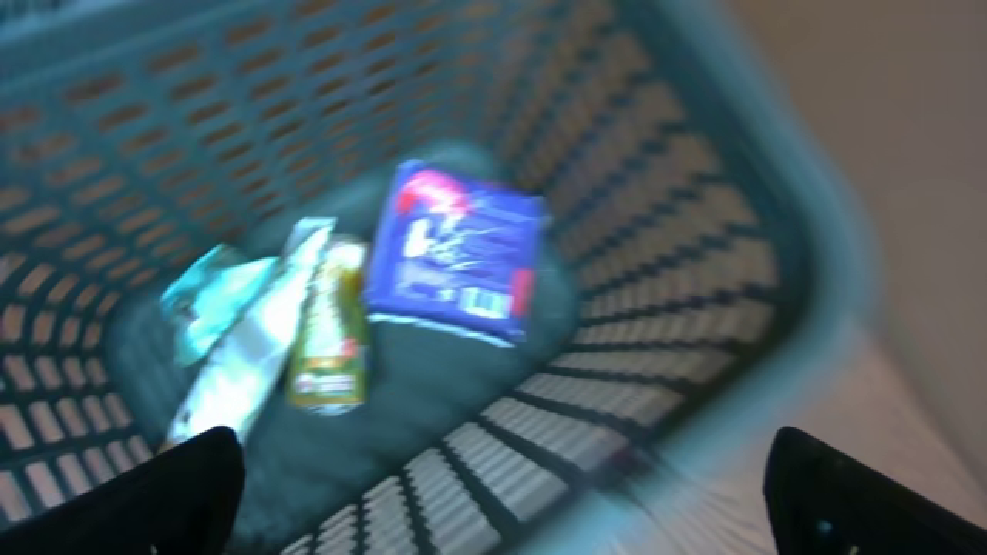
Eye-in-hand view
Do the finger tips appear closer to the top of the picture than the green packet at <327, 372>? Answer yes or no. No.
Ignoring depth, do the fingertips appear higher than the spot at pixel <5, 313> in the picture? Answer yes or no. No.
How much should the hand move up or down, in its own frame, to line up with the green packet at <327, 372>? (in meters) The up/down offset of the green packet at <327, 372> from the tool axis, in the end effector's frame, is 0.150 m down.
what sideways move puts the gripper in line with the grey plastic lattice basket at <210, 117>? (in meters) For the grey plastic lattice basket at <210, 117>: 0.161 m to the left.
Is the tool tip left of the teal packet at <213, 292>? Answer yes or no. no
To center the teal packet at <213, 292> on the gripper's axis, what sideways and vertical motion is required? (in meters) The in-plane displacement from the gripper axis to the teal packet at <213, 292> amounts to 0.181 m to the left and 0.076 m down.
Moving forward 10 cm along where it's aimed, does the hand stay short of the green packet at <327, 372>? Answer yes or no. yes
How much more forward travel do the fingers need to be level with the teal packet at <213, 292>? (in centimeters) 21.2 cm in the pointing direction.
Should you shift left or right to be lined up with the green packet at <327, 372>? Should be left.
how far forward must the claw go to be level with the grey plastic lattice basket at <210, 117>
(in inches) The grey plastic lattice basket at <210, 117> is 8.8 in ahead.
